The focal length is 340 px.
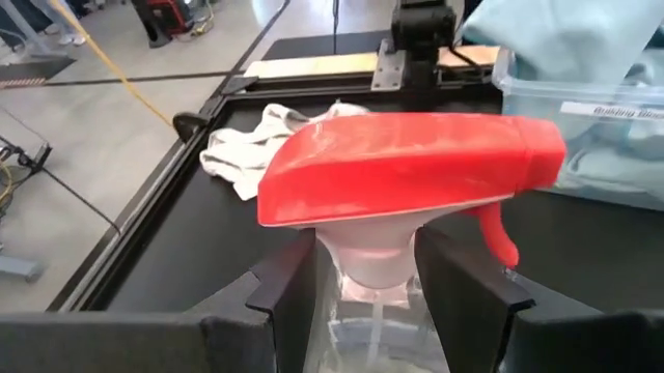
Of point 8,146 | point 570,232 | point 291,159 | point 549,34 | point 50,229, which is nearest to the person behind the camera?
point 291,159

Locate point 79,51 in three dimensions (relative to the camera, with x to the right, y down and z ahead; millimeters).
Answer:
(-3172, -1725, 4126)

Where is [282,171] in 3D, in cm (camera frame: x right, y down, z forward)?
(-1.4, -0.5, 9.1)

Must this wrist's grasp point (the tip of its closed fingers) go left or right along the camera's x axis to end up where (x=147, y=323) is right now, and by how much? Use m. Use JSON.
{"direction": "left", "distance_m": 0.029}

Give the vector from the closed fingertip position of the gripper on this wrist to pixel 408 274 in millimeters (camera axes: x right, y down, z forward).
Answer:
(16, 11, 11)

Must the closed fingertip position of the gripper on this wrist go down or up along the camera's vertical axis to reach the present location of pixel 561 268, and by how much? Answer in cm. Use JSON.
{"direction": "down", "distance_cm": 5.9}

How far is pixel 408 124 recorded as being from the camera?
0.304 feet

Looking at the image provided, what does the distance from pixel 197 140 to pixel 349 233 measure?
0.537 metres

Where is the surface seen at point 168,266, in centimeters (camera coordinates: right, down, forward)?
(-20.7, 9.6, 41.7)

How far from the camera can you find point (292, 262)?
3.08 inches

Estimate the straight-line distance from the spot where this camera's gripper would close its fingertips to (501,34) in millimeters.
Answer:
310

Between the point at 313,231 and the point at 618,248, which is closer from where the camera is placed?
the point at 313,231

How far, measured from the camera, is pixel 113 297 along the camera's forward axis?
39.9cm

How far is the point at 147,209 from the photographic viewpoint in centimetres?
47.6

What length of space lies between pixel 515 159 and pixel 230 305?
0.075m

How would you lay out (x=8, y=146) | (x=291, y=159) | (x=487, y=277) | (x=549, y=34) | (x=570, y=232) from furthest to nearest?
1. (x=8, y=146)
2. (x=570, y=232)
3. (x=549, y=34)
4. (x=291, y=159)
5. (x=487, y=277)

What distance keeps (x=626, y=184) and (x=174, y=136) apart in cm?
250.0

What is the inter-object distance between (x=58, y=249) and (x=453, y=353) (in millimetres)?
2253

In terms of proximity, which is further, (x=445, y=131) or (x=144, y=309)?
(x=144, y=309)

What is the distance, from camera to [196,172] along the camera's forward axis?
0.538 meters

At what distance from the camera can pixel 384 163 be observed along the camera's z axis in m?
0.085

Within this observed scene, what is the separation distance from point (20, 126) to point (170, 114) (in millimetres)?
1391

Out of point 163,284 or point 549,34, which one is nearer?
point 549,34

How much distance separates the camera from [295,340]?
7.7 cm

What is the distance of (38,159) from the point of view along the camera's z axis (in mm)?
2409

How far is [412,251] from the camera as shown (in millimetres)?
114
